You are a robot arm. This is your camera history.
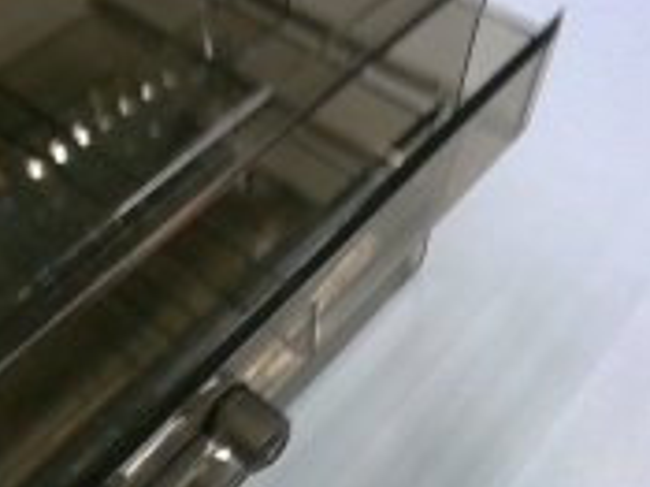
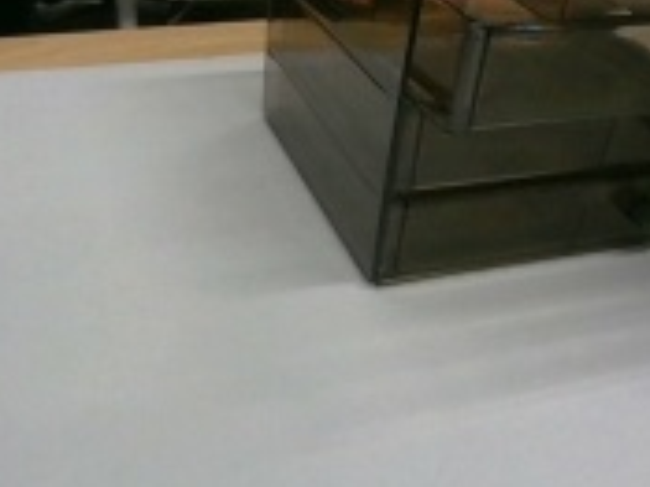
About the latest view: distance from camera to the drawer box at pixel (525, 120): 26.3 centimetres
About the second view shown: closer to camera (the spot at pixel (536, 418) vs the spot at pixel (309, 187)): The spot at pixel (536, 418)
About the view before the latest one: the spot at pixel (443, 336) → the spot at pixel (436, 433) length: 3.1 centimetres
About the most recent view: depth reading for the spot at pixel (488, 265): 29.7 centimetres
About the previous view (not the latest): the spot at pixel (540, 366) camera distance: 23.2 centimetres
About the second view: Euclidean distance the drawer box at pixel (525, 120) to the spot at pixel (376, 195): 5.2 centimetres
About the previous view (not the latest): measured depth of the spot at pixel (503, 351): 23.4 centimetres
